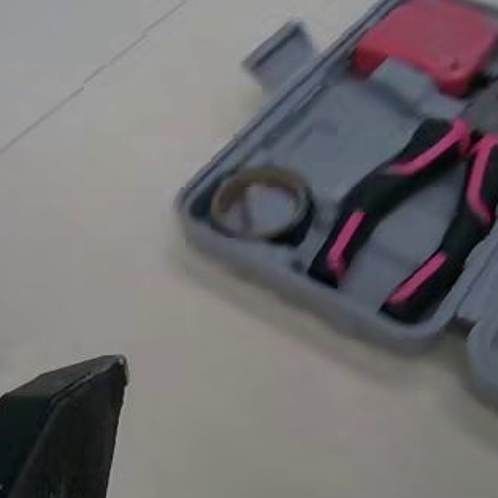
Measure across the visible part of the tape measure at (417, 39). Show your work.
Actual size ≈ 6.0 cm
Edges: (370, 28), (489, 57)
Apparent size = √((489 − 370)² + (57 − 28)²) = 122 px
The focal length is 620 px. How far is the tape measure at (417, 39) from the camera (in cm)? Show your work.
Distance = focal length × actual size / apparent size = 620 × 6.0 / 122 = 30.5 cm
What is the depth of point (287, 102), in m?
0.28
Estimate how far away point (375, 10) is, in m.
0.32
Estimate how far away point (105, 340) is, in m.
0.24
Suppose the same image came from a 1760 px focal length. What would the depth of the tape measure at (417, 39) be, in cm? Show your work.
Distance = focal length × actual size / apparent size = 1760 × 6.0 / 122 = 86.6 cm
